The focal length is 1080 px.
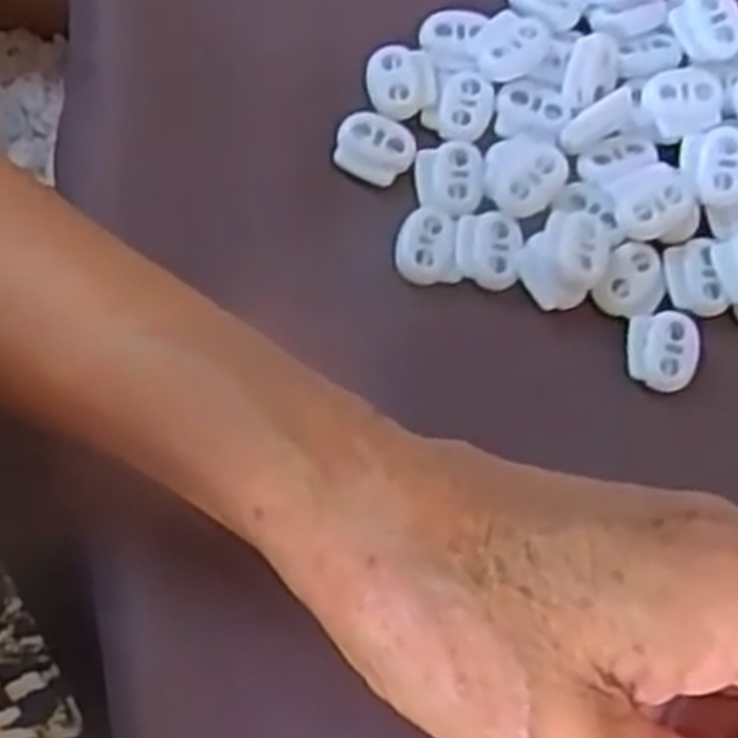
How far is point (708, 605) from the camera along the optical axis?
7.71 inches

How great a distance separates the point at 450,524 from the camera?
0.658 feet

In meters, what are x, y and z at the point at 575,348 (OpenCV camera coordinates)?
(0.056, -0.005, 0.312)

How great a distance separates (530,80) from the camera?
33.1cm

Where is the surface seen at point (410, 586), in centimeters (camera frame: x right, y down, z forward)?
(0.8, 4.0, 19.8)

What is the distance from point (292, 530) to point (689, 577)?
71 mm

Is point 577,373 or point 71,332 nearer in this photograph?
point 71,332

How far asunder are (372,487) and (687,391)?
0.448ft

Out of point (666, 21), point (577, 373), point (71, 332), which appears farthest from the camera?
point (666, 21)

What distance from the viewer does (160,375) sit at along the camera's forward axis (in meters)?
0.218

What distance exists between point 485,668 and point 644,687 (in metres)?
0.032

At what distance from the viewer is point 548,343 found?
0.311 metres

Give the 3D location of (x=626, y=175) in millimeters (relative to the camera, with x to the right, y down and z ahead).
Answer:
(70, -53, 324)

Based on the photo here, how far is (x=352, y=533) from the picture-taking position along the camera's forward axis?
0.658 feet

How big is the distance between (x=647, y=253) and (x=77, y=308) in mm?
168

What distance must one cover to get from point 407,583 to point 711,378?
147 mm

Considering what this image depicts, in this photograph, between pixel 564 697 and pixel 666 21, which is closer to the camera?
pixel 564 697

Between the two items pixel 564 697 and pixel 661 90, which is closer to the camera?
pixel 564 697

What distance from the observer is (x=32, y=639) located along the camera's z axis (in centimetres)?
29.1

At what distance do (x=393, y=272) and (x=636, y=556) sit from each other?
134 millimetres

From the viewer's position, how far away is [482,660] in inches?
7.77

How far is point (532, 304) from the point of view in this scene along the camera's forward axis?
0.312 metres

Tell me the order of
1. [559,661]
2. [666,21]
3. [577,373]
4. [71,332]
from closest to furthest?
[559,661] < [71,332] < [577,373] < [666,21]
